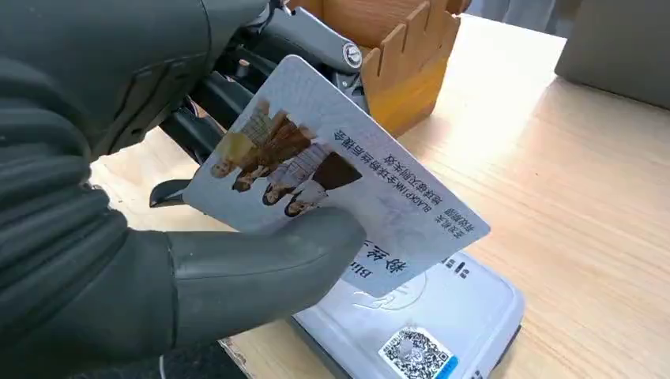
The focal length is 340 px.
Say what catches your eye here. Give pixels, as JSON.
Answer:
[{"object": "card", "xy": [332, 169]}, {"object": "grey sensor", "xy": [427, 327]}]

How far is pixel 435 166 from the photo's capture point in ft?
0.853
